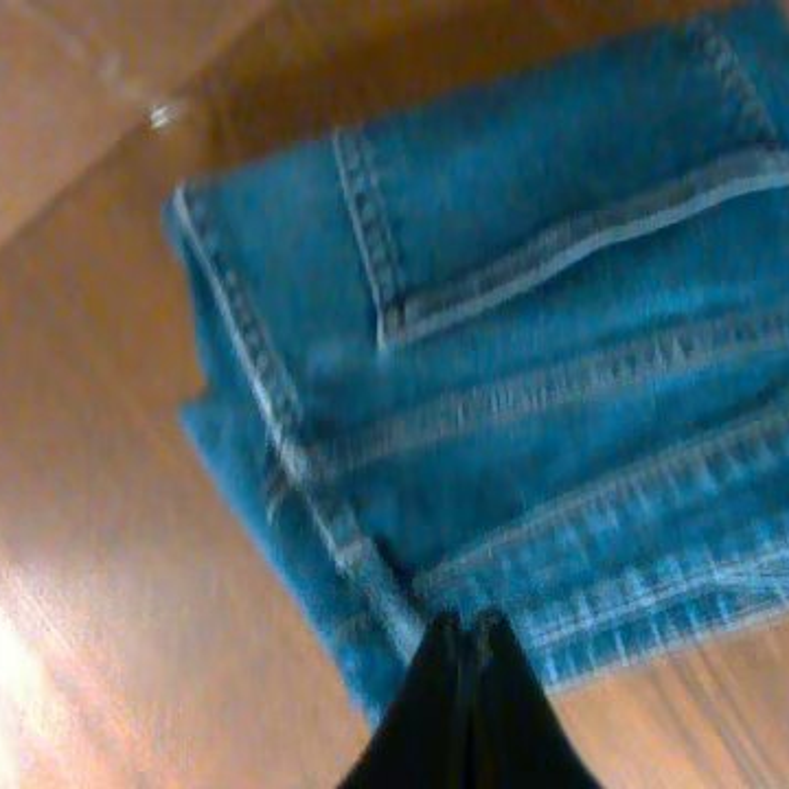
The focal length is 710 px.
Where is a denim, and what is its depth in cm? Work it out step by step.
Pixel: (570, 408)
Edge pixels: (470, 91), (653, 651)
Span in pixels = √((653 - 470)² + (651 - 91)²) = 589 px
Actual span ≈ 19.9 cm
Distance from the camera = focal length × actual span / span in pixels = 710 × 19.9 / 589 = 24.0 cm
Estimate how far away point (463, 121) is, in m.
0.24
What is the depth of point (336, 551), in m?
0.24
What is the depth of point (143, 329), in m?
0.31
